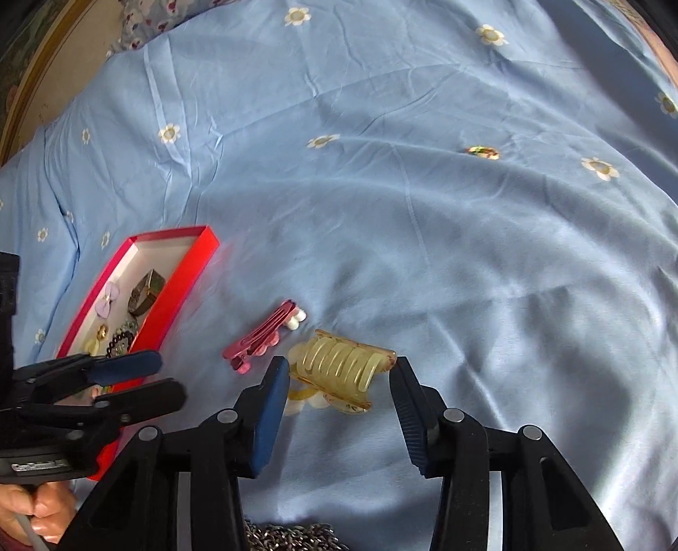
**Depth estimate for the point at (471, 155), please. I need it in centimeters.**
It's 20.6 cm away.

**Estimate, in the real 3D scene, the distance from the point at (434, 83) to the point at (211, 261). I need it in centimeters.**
Best guess: 37.4 cm.

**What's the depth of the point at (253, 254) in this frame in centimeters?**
I'd estimate 24.2 cm.

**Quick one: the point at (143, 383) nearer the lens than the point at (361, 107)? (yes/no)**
Yes

